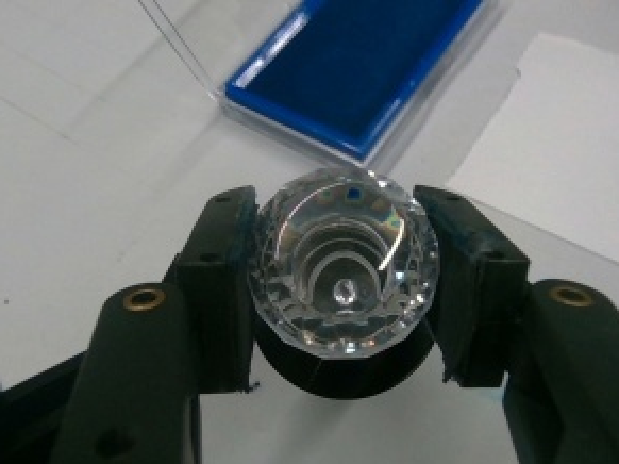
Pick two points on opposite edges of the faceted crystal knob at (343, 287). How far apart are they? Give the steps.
True size ~ 4.0 cm
Endpoints: (343, 169), (343, 356)
Size in the image = 356 - 169 = 187 px
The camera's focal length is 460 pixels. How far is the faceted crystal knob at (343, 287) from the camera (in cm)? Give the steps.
Distance from the camera = focal length * true size / size in the image = 460 * 4.0 / 187 = 9.8 cm
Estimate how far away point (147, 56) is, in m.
0.270
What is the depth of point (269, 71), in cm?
23.0
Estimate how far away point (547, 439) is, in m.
0.069
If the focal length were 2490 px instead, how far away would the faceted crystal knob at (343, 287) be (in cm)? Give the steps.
Distance from the camera = focal length * true size / size in the image = 2490 * 4.0 / 187 = 53.3 cm
